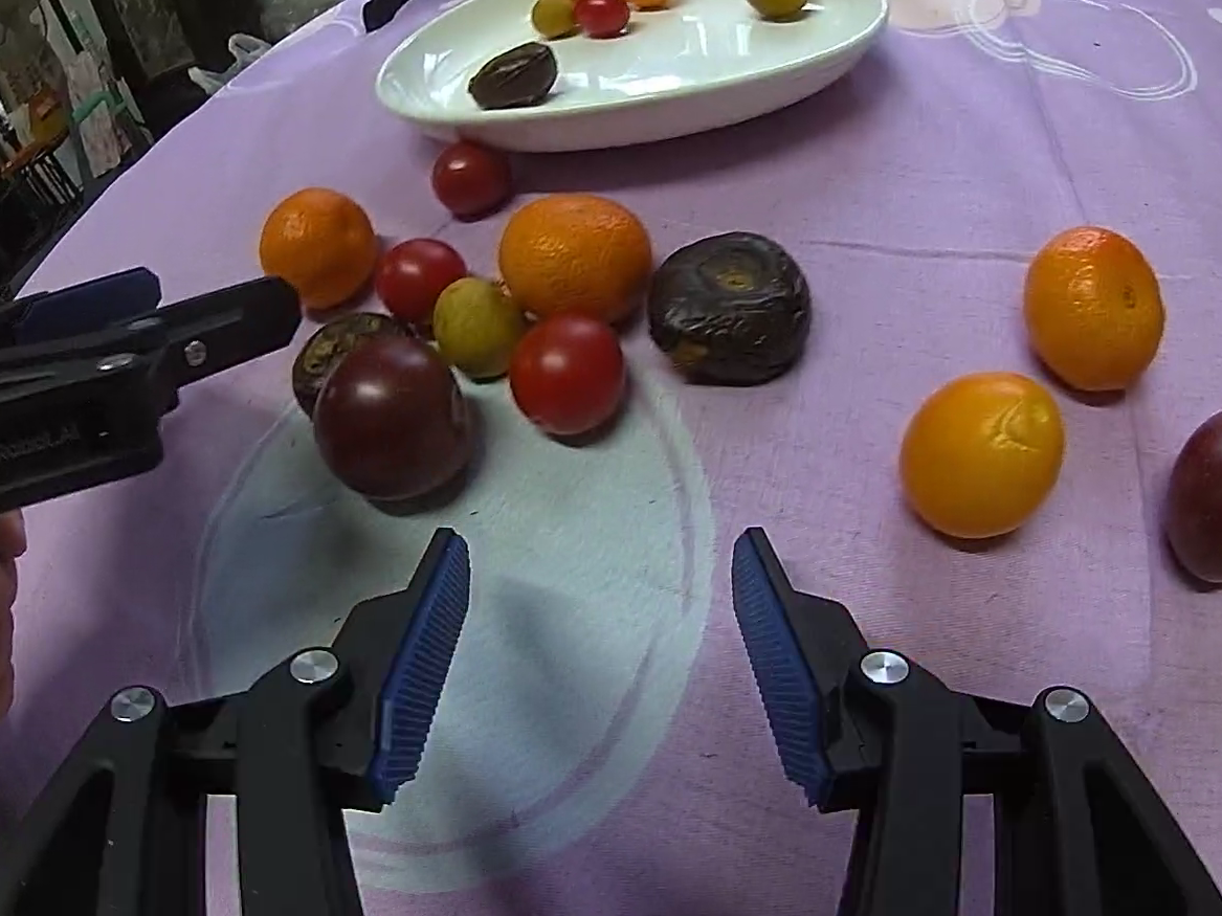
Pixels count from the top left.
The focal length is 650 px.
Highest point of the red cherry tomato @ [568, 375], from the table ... 0.9 inches
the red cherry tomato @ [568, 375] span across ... 1.1 inches
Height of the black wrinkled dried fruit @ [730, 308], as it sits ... 0.8 inches
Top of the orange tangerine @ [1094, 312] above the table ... 1.3 inches
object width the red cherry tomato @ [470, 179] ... 1.2 inches
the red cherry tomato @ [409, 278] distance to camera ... 7.7 inches
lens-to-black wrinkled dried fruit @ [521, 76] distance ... 10.5 inches
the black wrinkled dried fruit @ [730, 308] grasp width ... 1.7 inches
